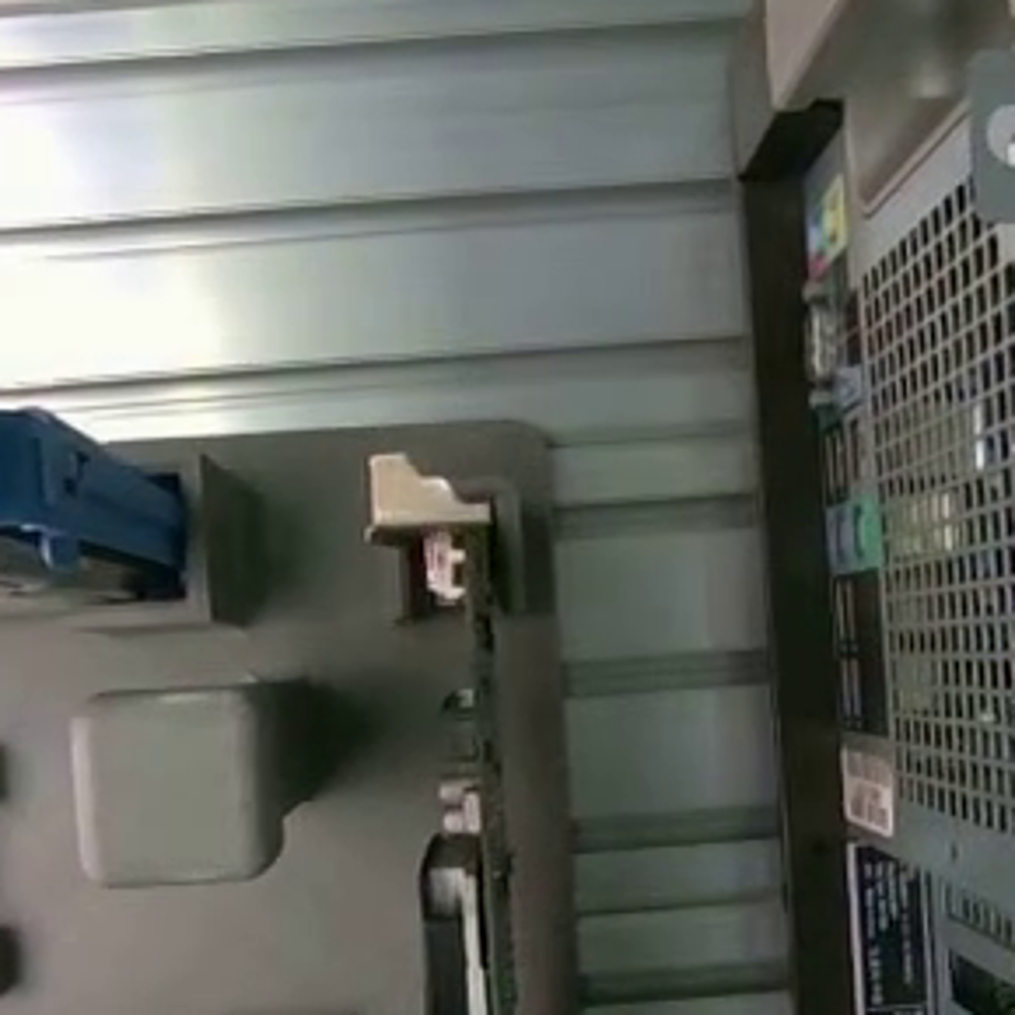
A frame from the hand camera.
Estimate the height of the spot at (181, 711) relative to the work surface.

about 14.6 centimetres

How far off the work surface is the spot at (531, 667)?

about 0.0 centimetres

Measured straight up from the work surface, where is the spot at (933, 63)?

about 7.2 centimetres

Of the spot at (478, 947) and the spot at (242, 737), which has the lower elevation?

the spot at (478, 947)

